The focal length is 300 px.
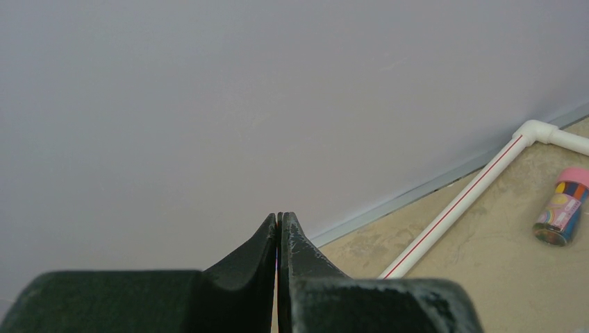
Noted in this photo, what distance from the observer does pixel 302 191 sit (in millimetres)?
499

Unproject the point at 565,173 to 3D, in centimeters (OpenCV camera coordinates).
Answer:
(39.9, 0.7, 44.1)

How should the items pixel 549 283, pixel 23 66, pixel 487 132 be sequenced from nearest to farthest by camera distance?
pixel 23 66 → pixel 549 283 → pixel 487 132

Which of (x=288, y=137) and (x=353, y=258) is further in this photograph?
(x=353, y=258)

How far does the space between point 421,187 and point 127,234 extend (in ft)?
1.674

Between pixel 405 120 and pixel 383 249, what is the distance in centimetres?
21.9

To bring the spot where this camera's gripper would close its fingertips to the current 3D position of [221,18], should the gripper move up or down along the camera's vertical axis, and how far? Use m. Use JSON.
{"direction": "up", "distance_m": 0.179}

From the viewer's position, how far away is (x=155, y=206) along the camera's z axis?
17.08 inches

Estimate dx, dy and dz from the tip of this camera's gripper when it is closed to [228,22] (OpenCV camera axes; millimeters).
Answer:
(-66, -177, 159)

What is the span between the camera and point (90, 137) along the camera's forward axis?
1.123 feet

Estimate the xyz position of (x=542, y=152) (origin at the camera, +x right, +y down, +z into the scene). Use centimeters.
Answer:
(42.1, -3.0, 50.9)

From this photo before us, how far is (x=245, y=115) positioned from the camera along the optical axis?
382mm

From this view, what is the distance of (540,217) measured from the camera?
414mm

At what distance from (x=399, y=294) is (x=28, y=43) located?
371 millimetres

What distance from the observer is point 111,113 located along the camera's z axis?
0.332 meters

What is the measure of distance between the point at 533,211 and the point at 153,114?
22.02 inches

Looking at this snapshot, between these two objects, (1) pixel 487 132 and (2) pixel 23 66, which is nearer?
(2) pixel 23 66

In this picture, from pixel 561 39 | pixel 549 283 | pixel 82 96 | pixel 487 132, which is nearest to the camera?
pixel 82 96

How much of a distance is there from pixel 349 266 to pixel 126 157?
1.249 feet

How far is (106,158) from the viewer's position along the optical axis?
36.5cm

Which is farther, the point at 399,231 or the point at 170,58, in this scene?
the point at 399,231

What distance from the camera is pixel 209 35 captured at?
310mm

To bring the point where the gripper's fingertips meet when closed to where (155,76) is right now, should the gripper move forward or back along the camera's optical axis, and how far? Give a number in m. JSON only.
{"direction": "forward", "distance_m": 0.173}

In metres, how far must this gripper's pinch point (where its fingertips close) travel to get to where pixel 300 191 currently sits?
0.350

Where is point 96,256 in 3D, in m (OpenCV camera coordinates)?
(-0.318, 0.137, 0.464)

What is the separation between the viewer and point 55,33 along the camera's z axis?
27.0 cm

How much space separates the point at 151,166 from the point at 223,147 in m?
0.097
